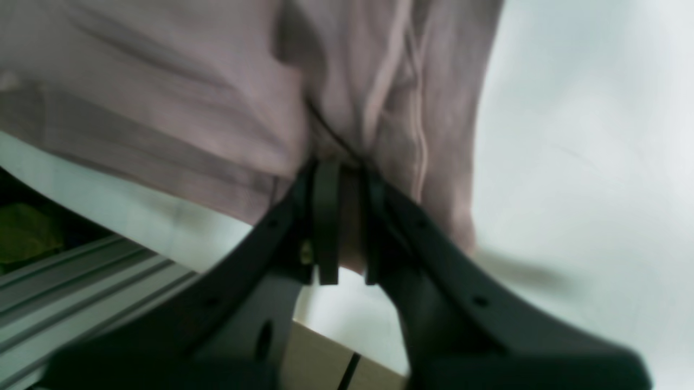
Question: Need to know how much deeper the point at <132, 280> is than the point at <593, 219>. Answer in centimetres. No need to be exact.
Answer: 15 cm

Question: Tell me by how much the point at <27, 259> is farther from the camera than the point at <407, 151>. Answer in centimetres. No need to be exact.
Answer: 60 cm

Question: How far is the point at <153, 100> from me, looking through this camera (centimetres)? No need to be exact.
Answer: 15 cm

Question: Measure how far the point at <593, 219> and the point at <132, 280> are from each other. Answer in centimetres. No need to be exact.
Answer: 33 cm

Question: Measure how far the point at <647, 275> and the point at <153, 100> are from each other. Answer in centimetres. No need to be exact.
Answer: 24 cm

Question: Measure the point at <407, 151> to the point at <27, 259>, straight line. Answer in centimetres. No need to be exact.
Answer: 103 cm

